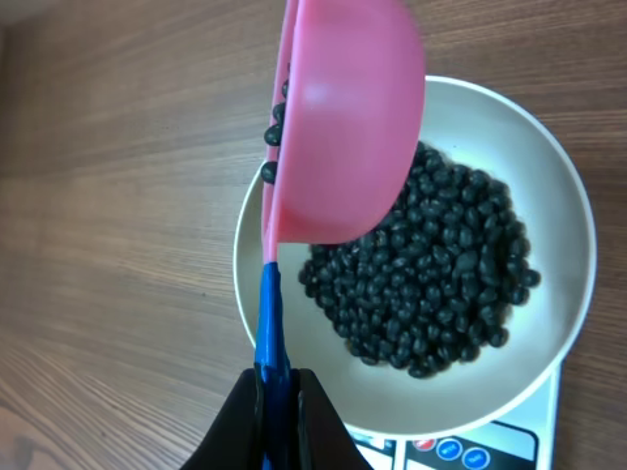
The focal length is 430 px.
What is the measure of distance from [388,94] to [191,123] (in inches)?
14.57

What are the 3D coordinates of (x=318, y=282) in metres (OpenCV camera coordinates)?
(0.002, 0.030, 0.271)

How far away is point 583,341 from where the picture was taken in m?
0.244

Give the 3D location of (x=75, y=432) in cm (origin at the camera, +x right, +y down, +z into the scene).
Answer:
(-26.6, 22.1, 45.0)

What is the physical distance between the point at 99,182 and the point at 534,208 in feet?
1.517

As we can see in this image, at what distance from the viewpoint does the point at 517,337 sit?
21.6cm

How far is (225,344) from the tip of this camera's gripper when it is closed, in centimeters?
28.5

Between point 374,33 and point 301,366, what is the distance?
0.180 m

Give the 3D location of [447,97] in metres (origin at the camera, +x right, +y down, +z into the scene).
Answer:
(0.062, -0.065, 0.203)

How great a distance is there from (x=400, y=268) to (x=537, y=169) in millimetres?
83

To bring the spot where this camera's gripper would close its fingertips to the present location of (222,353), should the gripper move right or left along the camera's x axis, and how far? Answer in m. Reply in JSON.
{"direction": "left", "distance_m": 0.072}

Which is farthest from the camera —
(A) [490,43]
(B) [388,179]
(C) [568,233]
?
(A) [490,43]

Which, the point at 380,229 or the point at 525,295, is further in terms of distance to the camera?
the point at 380,229

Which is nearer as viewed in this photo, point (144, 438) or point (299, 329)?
point (299, 329)

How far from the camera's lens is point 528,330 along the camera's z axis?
211mm

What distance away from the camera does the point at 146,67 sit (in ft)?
1.574

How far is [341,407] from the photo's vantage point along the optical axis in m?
0.209

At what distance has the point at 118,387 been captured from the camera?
42.5cm

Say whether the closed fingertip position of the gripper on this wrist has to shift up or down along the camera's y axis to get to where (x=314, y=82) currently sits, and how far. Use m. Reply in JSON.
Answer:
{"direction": "up", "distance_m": 0.067}

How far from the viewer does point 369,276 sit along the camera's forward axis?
9.78 inches

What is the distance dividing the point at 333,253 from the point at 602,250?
5.86 inches

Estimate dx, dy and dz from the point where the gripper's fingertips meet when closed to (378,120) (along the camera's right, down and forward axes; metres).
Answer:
(0.022, -0.060, 0.002)

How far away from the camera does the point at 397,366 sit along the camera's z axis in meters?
0.241

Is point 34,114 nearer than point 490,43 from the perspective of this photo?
No

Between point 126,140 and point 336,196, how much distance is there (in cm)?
45.2

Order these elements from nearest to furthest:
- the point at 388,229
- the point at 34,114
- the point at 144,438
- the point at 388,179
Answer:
the point at 388,179, the point at 388,229, the point at 144,438, the point at 34,114

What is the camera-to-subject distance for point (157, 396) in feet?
1.299
